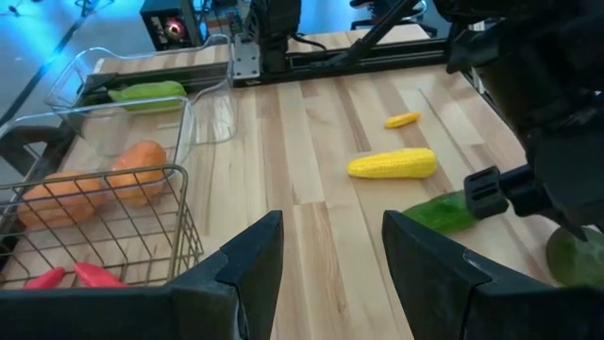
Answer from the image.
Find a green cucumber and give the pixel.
(444,212)

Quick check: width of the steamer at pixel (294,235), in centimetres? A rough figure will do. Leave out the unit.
Not in view

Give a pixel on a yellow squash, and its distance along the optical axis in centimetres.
(392,162), 41 cm

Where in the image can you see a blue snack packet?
No blue snack packet visible

